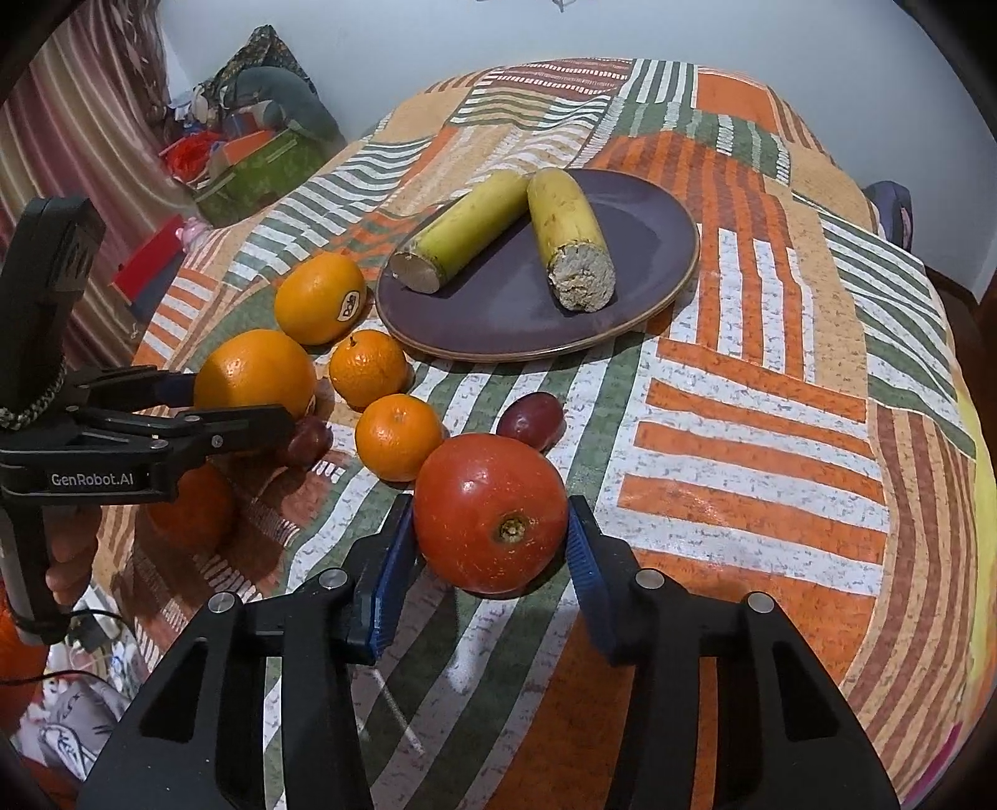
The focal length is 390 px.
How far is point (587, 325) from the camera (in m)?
0.164
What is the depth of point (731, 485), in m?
0.113
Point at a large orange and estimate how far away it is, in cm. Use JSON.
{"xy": [261, 367], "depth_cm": 14.9}
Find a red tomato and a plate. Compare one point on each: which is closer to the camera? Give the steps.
Red tomato: pixel (490, 505), depth ≈ 9.5 cm
Plate: pixel (500, 310), depth ≈ 19.5 cm
Compare the depths: 9.5 < 19.5
Closer: red tomato
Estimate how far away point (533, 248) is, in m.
0.217
